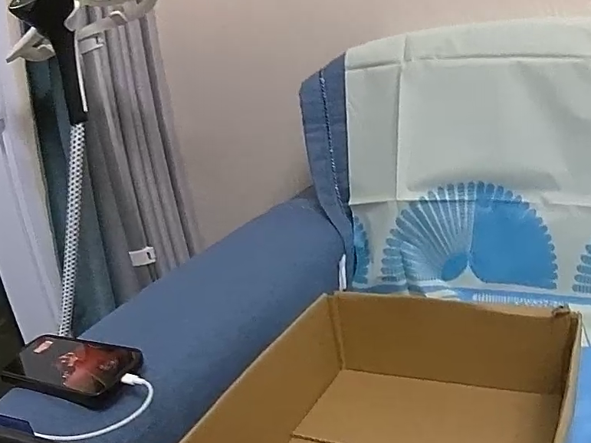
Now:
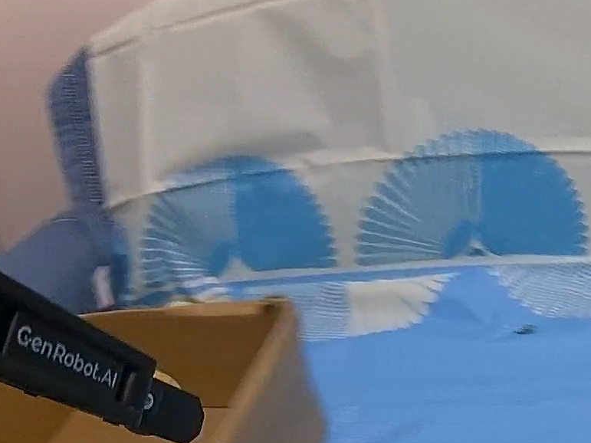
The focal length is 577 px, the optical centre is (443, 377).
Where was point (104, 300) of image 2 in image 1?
[343, 284]
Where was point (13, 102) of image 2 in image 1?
[232, 87]
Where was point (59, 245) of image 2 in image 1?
[307, 229]
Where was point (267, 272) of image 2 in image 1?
[495, 284]
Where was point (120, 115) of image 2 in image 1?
[375, 126]
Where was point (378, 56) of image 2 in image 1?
out of view
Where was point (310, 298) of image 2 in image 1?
hidden
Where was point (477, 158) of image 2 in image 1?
out of view
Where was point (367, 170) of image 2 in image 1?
out of view
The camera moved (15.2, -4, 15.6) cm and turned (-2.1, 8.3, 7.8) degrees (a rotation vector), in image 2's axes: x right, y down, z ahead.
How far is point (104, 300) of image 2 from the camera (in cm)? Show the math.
Same point in image 1: (343, 284)
Lens distortion: too large to triangulate
Depth by eye ≈ 65.4 cm
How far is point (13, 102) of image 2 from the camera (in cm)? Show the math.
Same point in image 1: (232, 87)
Lens distortion: too large to triangulate
Depth by eye ≈ 74.5 cm
